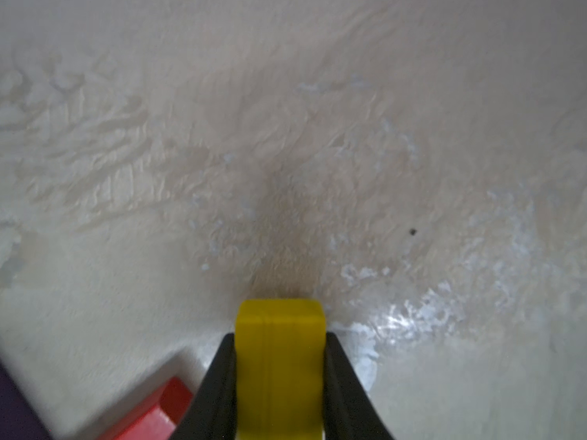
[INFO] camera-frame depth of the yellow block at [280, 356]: 3.2 inches
